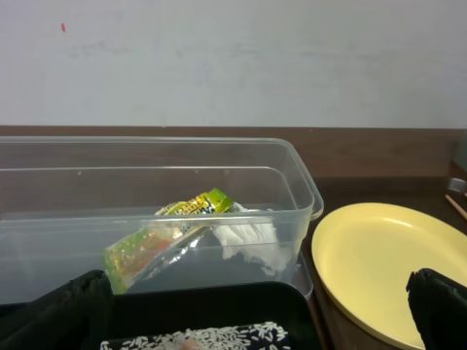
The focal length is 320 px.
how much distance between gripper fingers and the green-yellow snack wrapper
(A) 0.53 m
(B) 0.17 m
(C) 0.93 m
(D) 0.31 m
B
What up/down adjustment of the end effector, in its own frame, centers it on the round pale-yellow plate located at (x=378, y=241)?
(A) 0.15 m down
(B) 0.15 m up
A
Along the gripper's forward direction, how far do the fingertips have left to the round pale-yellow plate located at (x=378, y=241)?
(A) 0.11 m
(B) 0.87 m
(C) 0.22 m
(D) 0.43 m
C
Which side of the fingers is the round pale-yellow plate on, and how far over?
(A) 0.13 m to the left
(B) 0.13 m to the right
B
